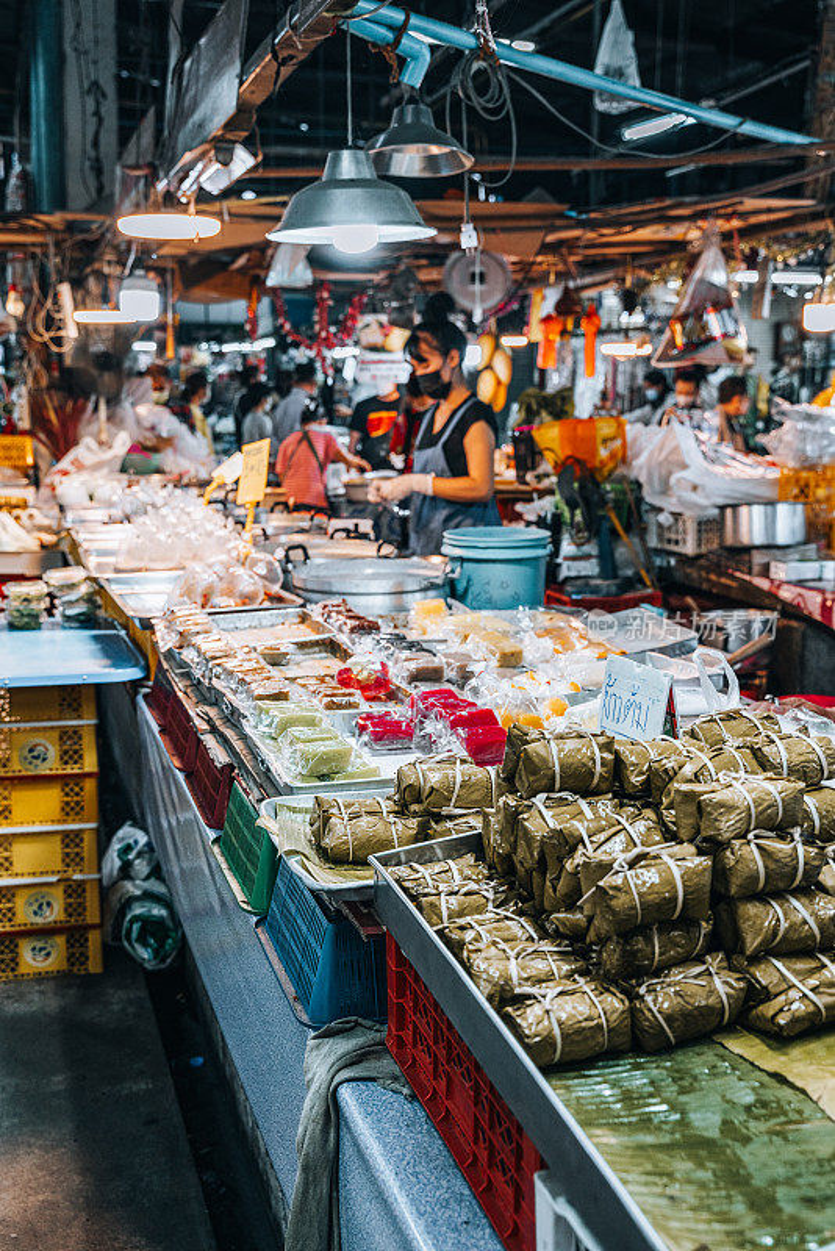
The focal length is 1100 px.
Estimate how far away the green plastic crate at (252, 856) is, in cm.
228.5
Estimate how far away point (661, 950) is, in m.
1.440
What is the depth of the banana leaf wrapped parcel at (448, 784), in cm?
193.8
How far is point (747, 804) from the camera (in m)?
1.465
